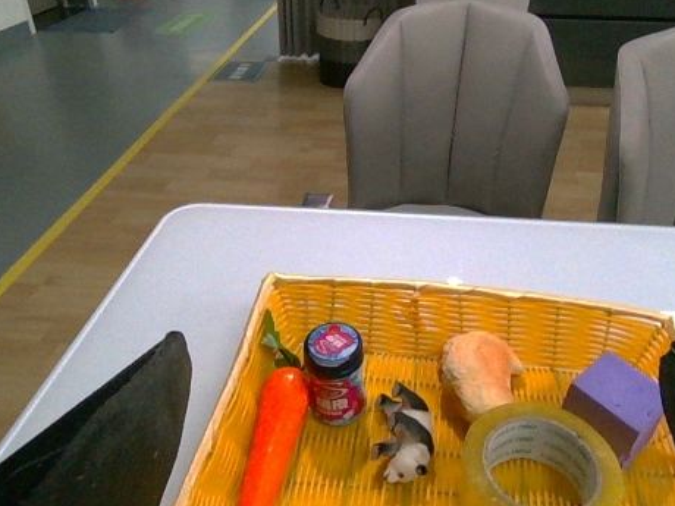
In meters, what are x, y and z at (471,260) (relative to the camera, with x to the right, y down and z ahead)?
(0.168, 0.009, 0.724)

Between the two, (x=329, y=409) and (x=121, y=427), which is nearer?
(x=121, y=427)

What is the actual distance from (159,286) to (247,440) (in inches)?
11.62

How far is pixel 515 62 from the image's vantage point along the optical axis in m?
0.976

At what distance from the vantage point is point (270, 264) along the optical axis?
2.374ft

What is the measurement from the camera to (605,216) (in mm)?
1006

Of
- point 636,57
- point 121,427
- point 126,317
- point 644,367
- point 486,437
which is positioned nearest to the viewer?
point 121,427

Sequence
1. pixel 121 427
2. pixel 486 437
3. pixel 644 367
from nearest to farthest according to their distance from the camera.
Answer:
pixel 121 427 < pixel 486 437 < pixel 644 367

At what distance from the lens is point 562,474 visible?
0.444 metres

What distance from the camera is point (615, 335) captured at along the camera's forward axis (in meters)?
0.530

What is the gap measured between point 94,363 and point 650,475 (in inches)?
19.88

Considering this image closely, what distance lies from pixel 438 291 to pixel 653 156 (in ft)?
2.058

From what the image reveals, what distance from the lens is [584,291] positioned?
0.657 m

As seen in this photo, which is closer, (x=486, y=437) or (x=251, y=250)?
(x=486, y=437)

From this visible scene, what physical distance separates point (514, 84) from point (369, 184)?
31.1 centimetres

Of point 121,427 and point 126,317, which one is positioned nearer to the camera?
point 121,427

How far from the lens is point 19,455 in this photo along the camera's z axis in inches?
2.86

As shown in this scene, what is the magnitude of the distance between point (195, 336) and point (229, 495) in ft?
0.726

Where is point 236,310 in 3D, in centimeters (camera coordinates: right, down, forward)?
(-10.9, 6.2, 65.0)

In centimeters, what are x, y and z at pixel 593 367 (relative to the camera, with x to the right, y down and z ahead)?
(20.4, 9.1, 45.9)

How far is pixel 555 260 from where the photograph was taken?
2.368 feet

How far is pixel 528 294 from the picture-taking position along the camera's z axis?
536mm

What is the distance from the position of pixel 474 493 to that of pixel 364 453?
10.6cm
